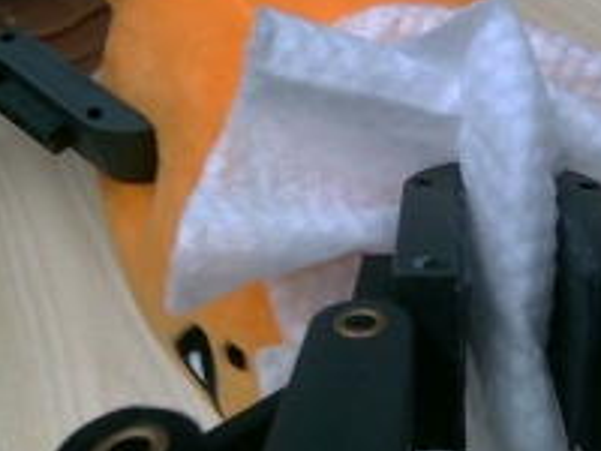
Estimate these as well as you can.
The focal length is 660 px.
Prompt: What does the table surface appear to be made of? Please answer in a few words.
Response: Light wood or wood-effect laminate

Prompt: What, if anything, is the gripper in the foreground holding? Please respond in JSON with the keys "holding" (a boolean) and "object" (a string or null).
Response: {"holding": true, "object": "white textured wipe"}

Prompt: Please compare pixel (464, 386) and pixel (196, 145) and say which is nearer to the camera.
Response: pixel (464, 386)

Prompt: How far does pixel (226, 52) sit from the wipe located at (506, 172) (cm)?
Response: 5.9 centimetres

Prompt: Compute the depth of the wipe located at (506, 172) in camera coordinates. (Unit: cm)
Response: 8.3 centimetres

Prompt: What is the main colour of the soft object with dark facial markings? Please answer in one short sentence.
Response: The soft object is orange.

